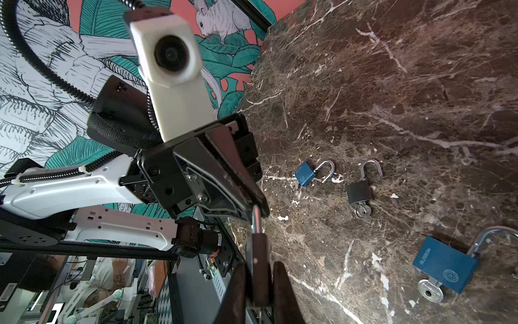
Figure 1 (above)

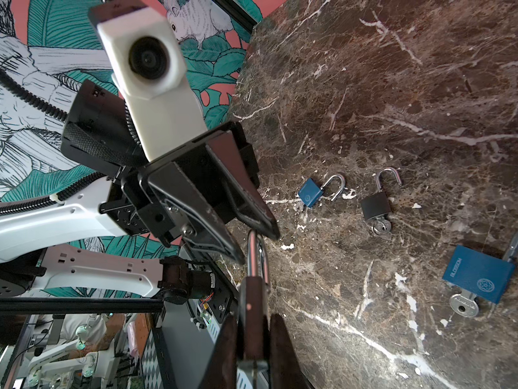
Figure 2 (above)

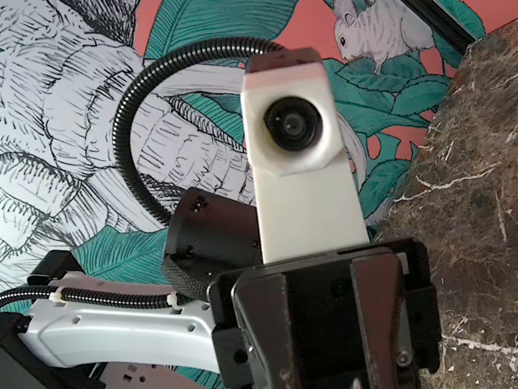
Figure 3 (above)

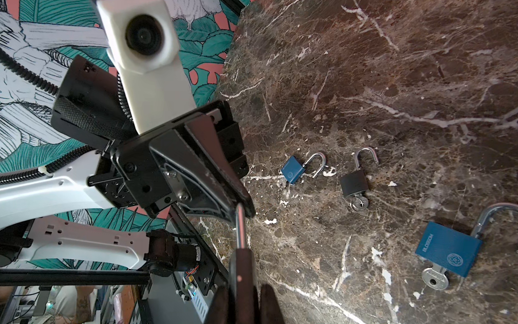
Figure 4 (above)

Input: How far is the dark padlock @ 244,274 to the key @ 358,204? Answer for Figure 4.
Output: I get 241 millimeters.
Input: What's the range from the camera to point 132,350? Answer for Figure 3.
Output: Close to 339 millimeters.
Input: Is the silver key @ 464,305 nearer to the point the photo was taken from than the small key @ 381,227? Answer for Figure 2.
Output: yes
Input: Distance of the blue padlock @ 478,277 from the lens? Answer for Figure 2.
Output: The camera is 196 millimeters from the blue padlock @ 478,277.
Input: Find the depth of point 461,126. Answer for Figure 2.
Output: Around 247 millimeters.
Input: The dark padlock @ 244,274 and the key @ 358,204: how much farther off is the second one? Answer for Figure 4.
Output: Estimated 200 millimeters.
